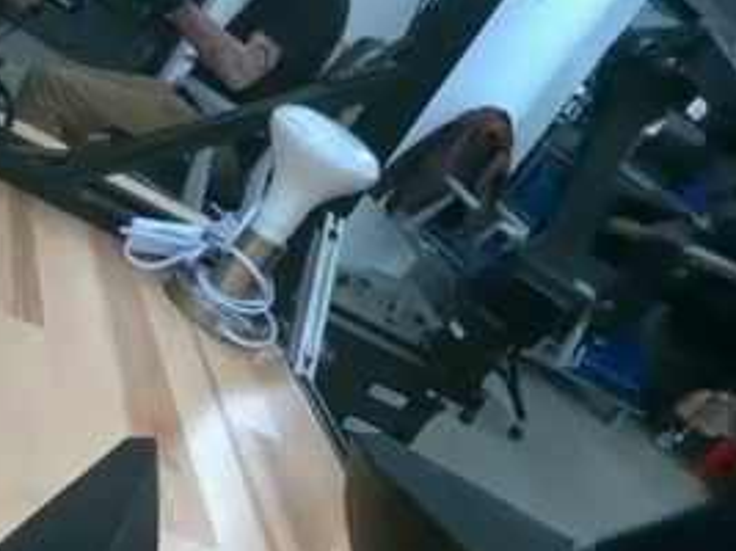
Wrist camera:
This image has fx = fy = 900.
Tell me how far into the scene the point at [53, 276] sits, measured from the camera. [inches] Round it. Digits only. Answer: 23
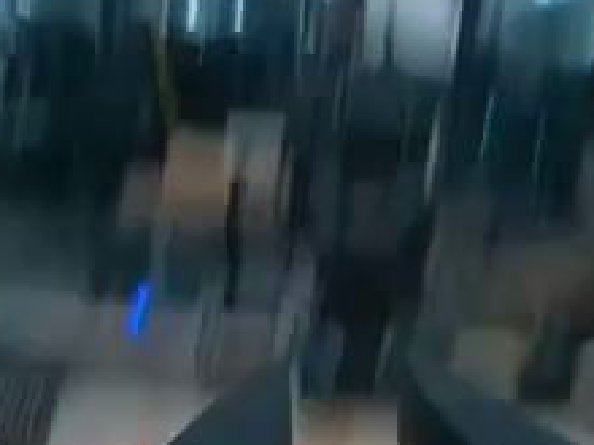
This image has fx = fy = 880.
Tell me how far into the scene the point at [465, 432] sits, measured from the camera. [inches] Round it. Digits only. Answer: 3
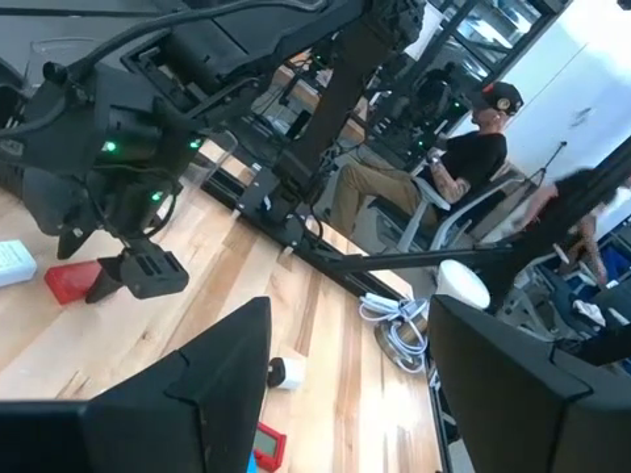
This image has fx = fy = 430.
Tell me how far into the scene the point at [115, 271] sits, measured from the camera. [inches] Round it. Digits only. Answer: 15
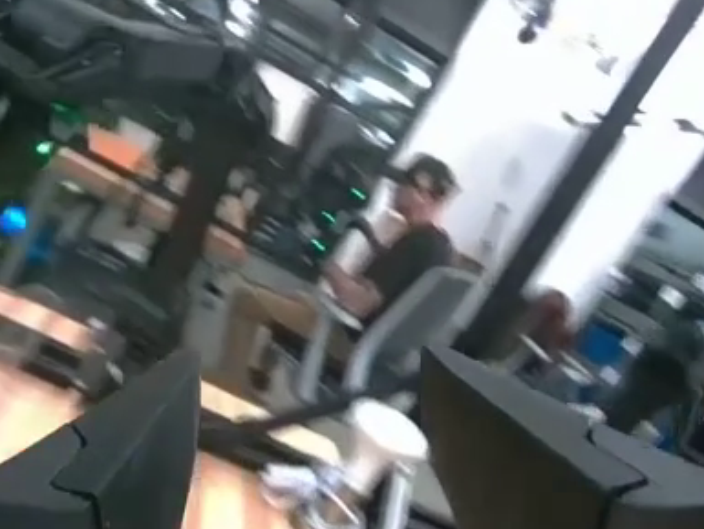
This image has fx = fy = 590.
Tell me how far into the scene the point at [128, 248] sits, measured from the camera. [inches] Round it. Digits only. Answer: 126
